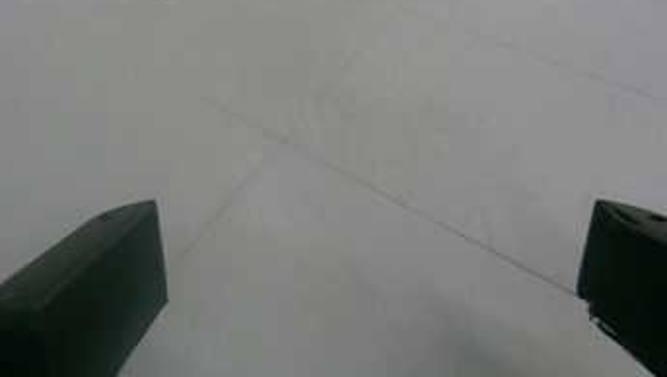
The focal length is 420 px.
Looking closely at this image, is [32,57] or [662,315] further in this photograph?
[32,57]

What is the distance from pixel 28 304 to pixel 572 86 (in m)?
0.191

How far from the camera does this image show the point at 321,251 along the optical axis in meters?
0.144

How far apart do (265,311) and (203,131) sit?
0.264ft

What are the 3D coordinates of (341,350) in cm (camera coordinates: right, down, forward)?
(0.2, 4.9, 12.8)

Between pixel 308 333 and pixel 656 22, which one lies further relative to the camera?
pixel 656 22

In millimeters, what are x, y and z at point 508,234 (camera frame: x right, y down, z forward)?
(59, 15, 143)

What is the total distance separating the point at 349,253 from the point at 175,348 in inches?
2.46

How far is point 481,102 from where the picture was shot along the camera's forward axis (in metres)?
0.172

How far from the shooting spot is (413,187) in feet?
0.505

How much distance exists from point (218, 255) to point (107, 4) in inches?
6.37

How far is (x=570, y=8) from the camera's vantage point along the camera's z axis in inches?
7.71

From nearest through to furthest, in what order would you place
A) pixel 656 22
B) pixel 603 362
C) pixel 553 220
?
pixel 603 362
pixel 553 220
pixel 656 22

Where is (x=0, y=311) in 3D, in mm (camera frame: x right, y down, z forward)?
(-42, 16, 53)

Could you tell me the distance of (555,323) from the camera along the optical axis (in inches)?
5.03

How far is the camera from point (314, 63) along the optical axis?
18.8 cm

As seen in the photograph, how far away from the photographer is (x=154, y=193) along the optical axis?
0.525 ft

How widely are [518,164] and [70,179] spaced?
0.173 m

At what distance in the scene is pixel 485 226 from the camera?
0.145 m

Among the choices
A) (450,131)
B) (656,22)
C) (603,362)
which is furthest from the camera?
(656,22)

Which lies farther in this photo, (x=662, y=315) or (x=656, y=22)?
(x=656, y=22)

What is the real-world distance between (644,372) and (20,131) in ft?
0.804

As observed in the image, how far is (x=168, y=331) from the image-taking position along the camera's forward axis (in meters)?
0.134
